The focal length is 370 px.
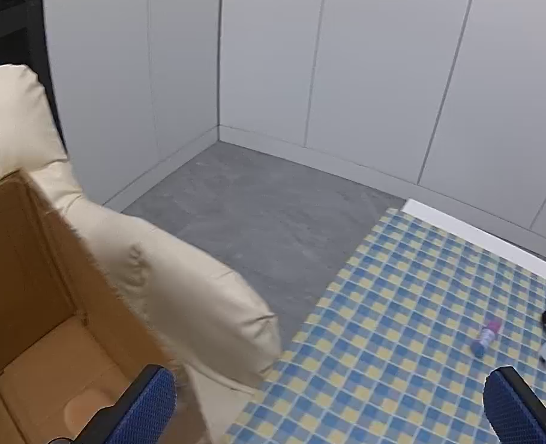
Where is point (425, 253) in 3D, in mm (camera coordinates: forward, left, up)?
(479, -210, -41)

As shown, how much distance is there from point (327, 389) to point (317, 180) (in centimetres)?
116.6

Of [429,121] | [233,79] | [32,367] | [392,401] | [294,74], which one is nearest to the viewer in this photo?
[392,401]

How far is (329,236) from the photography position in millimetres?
1188

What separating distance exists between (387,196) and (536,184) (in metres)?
0.573

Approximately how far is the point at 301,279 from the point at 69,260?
0.798 meters

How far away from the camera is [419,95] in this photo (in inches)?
43.89

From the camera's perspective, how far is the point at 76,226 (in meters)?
0.425

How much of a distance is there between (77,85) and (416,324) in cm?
103.6

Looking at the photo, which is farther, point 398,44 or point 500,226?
point 500,226

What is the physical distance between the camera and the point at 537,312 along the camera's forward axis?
396mm

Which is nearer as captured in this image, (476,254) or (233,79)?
(476,254)

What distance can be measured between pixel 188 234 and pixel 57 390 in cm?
85.5

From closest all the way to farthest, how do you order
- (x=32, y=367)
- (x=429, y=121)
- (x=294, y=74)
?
(x=32, y=367), (x=429, y=121), (x=294, y=74)

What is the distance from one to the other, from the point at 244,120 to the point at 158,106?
1.363 ft

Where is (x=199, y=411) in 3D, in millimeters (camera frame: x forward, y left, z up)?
(209, 50, -118)

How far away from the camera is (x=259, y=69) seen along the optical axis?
4.487 ft

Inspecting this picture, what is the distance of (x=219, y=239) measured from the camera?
1.169 m

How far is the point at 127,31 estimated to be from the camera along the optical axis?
0.971 metres

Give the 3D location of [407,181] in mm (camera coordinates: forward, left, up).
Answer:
(1317, -499, 159)

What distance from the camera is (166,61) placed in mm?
1183

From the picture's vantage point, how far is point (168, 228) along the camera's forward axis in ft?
3.953

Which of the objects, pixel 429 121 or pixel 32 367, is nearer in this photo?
pixel 32 367
